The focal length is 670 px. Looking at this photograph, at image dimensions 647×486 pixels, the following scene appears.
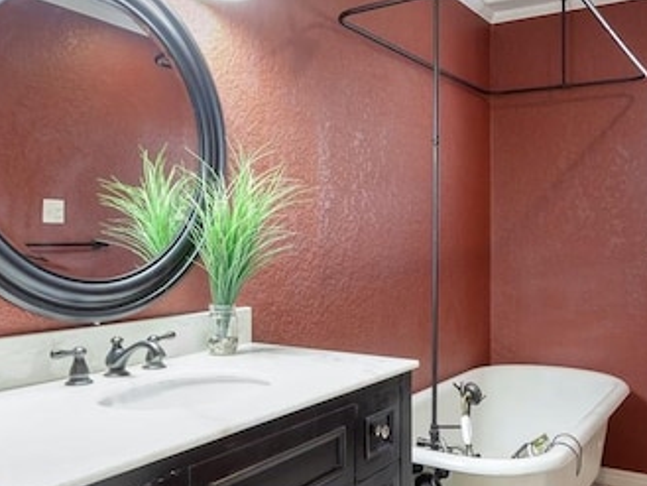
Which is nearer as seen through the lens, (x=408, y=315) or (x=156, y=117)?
(x=156, y=117)

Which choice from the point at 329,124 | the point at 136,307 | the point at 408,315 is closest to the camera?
the point at 136,307

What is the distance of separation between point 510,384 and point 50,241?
240cm

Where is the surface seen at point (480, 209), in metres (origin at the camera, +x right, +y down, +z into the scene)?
(0.83, -0.17, 3.50)

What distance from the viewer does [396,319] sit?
8.89 ft

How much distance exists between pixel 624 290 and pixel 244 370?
7.72ft

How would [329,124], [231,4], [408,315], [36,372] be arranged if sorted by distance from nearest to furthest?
[36,372] < [231,4] < [329,124] < [408,315]

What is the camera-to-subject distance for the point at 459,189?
3.26 metres

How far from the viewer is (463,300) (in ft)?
10.9

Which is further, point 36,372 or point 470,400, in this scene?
point 470,400

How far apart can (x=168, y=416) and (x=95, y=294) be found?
530 millimetres

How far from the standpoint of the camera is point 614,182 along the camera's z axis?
3.26 m

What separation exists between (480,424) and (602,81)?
1749 mm

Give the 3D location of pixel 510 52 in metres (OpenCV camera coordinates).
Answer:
(1.00, -1.01, 3.58)

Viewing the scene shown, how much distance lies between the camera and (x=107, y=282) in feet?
5.24

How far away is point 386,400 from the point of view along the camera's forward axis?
4.98 feet

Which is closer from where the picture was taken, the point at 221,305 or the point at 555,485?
the point at 221,305

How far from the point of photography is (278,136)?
84.4 inches

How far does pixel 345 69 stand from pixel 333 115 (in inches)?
7.6

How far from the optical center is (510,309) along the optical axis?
140 inches

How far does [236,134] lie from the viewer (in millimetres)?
1992

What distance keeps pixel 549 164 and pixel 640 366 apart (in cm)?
112

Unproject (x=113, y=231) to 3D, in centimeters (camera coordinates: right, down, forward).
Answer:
(-50, -2, 164)
